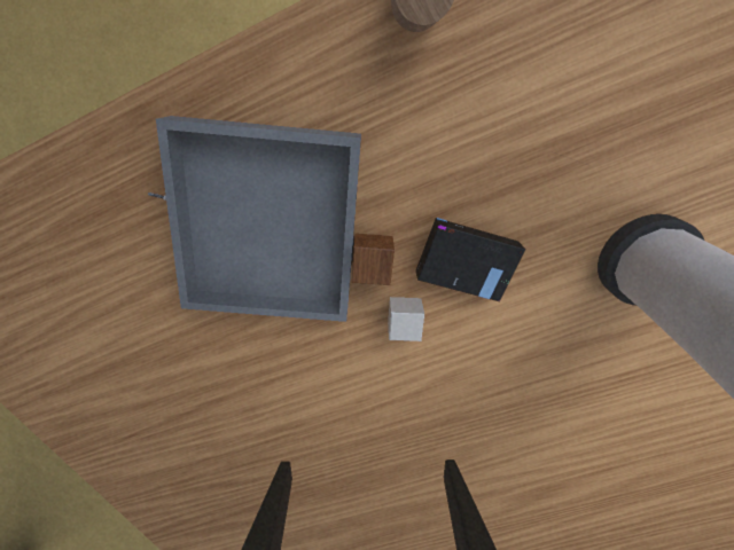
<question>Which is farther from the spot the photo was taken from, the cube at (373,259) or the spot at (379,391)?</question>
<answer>the spot at (379,391)</answer>
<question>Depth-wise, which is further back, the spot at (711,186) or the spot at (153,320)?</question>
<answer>the spot at (153,320)</answer>
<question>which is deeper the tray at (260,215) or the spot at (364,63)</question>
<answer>the tray at (260,215)</answer>
